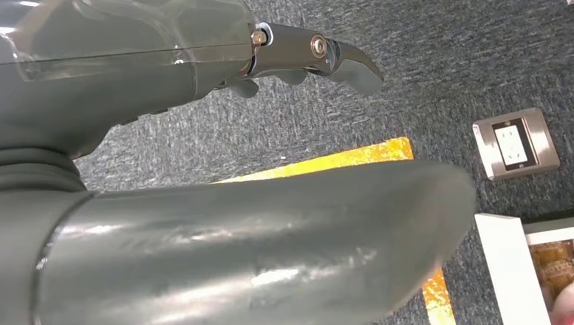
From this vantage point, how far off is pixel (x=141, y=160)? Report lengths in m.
Approximately 0.827 m
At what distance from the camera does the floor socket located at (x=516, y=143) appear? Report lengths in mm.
Approximately 574 mm
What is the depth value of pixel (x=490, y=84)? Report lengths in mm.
Approximately 607 mm
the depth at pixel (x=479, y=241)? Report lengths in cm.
Approximately 58.3 cm
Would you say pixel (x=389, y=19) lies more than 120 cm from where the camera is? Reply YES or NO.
NO
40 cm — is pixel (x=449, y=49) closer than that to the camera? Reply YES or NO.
NO
